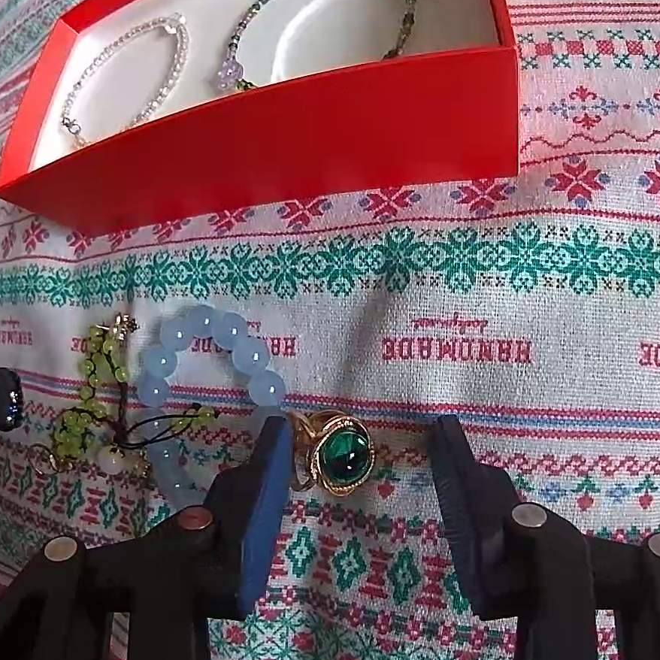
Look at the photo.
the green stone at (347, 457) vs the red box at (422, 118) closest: red box
